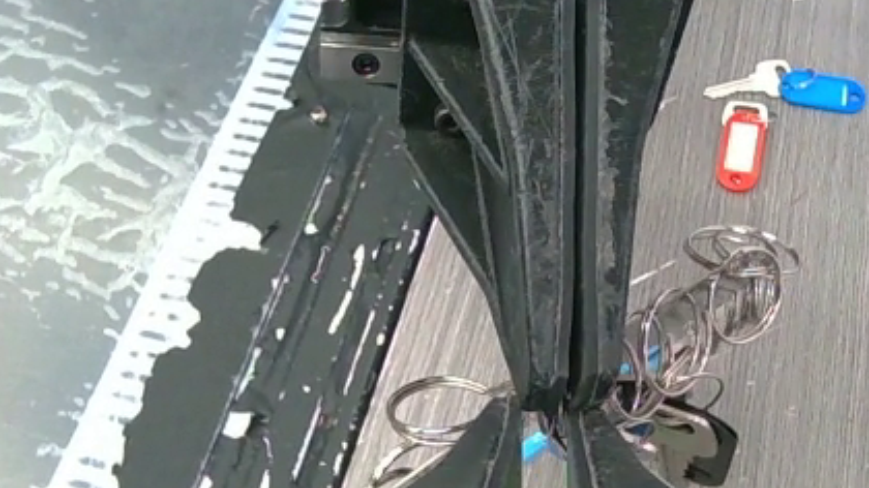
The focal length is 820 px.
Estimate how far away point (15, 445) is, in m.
0.376
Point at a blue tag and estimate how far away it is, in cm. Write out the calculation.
Location: (807, 89)
Opposite edges: (780, 84), (866, 98)
Span in pixels = √((866 - 780)² + (98 - 84)²) = 87 px
Physical span ≈ 4.9 cm
Distance from the camera = focal length · physical span / span in pixels = 820 · 4.9 / 87 = 46.2 cm
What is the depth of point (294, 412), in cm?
38.4
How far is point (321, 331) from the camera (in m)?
0.400
